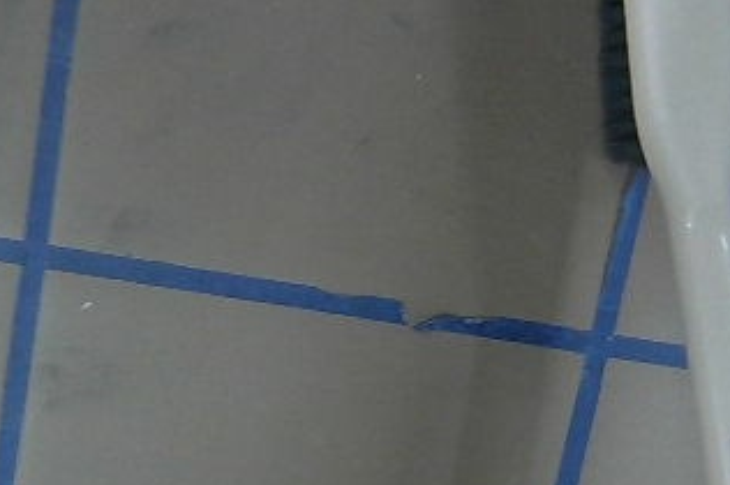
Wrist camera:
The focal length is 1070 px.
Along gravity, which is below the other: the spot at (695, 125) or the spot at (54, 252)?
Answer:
The spot at (54, 252).
